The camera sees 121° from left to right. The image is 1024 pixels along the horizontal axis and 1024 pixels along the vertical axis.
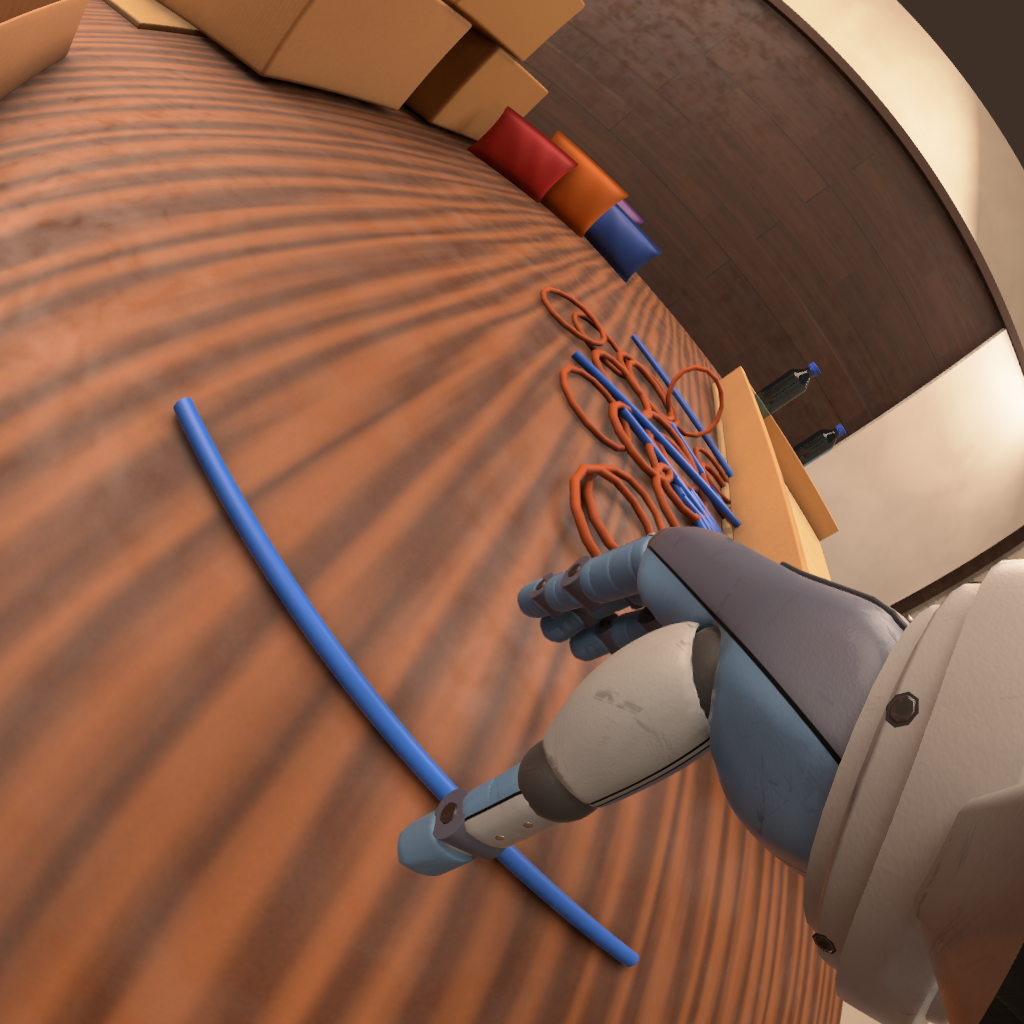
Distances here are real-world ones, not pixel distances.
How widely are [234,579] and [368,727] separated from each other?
79 mm

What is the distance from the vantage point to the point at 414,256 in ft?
1.338

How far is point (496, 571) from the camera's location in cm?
27.5

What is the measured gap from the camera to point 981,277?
1.092m

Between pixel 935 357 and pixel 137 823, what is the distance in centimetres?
232.8

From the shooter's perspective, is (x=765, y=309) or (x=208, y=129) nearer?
(x=208, y=129)

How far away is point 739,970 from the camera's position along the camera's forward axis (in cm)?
22.2

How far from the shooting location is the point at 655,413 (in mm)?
612

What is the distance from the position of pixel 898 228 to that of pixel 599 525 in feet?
6.379

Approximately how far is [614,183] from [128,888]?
4.341 feet

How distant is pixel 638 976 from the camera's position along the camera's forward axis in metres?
0.178

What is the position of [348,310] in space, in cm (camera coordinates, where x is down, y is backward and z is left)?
(-13.8, -30.0, 11.2)

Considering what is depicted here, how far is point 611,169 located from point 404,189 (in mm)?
1467

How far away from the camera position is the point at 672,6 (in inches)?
40.83

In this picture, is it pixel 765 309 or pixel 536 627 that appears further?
pixel 765 309

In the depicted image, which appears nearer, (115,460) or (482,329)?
(115,460)

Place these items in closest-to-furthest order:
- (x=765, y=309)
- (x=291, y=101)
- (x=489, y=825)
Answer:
(x=489, y=825)
(x=291, y=101)
(x=765, y=309)

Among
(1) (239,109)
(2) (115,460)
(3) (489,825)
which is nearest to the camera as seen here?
(3) (489,825)

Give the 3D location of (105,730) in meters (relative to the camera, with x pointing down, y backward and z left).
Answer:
(0.070, -0.106, 0.131)

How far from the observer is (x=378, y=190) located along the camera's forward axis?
43.8 cm

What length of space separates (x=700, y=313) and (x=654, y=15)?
1.282 m

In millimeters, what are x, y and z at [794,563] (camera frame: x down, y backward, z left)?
(53, -441, -293)

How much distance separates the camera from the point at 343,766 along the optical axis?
16.0 cm
